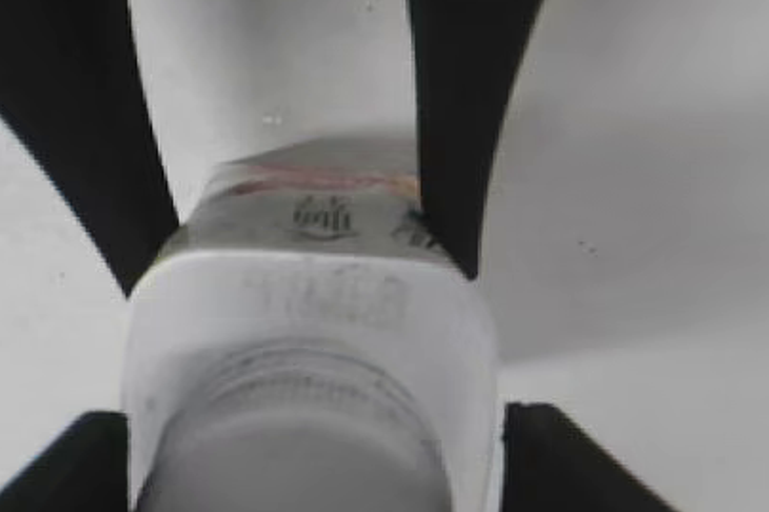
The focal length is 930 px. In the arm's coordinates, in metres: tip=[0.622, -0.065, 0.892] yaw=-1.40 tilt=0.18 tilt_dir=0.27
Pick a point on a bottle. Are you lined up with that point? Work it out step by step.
Bottle: pixel (309, 398)
Spot straight below the gripper: (319, 479)
Offset right in the image ≈ -0.002 m
Offset up in the image ≈ 0.014 m
Image right, in the arm's axes = (cos(yaw), sin(yaw)) = (cos(-1.40), sin(-1.40)) = (0.170, -0.985)
Image up, in the arm's axes = (-sin(yaw), cos(yaw)) = (0.985, 0.170)
Move = offset right · image right + offset up · image up = -0.002 · (0.170, -0.985) + 0.014 · (0.985, 0.170) = (0.013, 0.004) m
New position = tip + move = (0.622, -0.065) + (0.013, 0.004) = (0.635, -0.061) m
Length of the move = √(0.013² + 0.004²) = 0.014 m
Lined up (within 0.02 m)? 0.014 < 0.02, so yes
